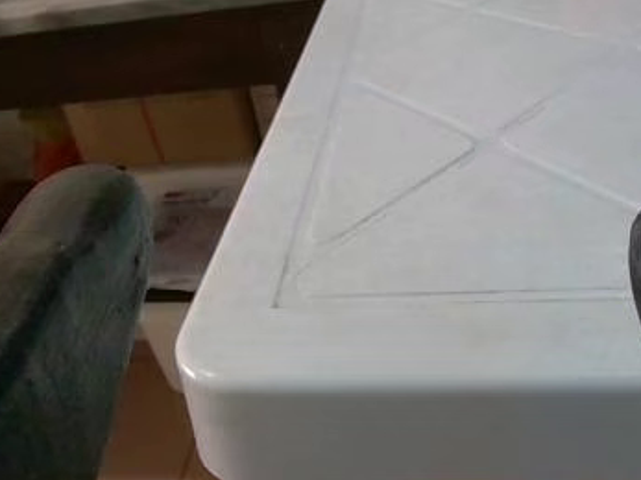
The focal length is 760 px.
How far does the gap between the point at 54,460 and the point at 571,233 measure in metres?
0.198

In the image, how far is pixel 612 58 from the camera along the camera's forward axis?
1.135 ft

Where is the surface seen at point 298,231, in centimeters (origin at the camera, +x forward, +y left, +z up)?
(26.7, 0.8, 0.3)

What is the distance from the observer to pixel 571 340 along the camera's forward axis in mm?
201

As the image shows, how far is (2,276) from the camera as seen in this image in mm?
73

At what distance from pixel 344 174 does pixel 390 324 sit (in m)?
0.092

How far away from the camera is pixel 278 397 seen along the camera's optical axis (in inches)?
8.24

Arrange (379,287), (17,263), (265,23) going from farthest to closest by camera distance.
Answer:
(265,23), (379,287), (17,263)

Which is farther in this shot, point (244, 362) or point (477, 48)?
point (477, 48)

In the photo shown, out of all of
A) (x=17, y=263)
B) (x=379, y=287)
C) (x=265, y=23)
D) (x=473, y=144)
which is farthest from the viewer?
(x=265, y=23)

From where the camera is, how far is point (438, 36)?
40.8 centimetres

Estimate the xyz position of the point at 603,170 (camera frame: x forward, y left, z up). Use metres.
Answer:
(0.266, -0.102, 0.025)

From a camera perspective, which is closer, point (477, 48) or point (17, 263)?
point (17, 263)

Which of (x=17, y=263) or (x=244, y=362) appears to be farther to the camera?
(x=244, y=362)

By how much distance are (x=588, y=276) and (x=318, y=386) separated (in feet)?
0.282

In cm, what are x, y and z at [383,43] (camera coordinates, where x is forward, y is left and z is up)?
(41.4, -3.5, 11.1)

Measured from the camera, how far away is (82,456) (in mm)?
80

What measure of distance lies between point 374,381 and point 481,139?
0.135m

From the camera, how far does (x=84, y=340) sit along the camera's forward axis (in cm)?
7.8

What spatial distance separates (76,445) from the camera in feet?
0.259

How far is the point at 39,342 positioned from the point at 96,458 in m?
0.023

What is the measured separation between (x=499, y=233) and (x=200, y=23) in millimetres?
425

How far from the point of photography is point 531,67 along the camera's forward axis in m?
0.353
